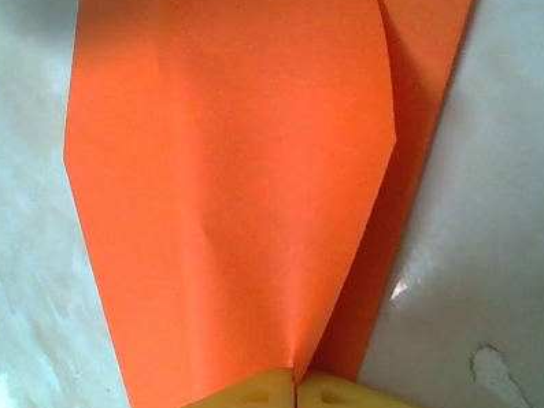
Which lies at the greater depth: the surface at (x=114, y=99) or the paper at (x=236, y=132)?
The surface at (x=114, y=99)
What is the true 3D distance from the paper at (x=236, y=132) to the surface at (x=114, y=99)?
About 4.3 cm
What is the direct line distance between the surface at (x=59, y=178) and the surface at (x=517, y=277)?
About 12.1 cm
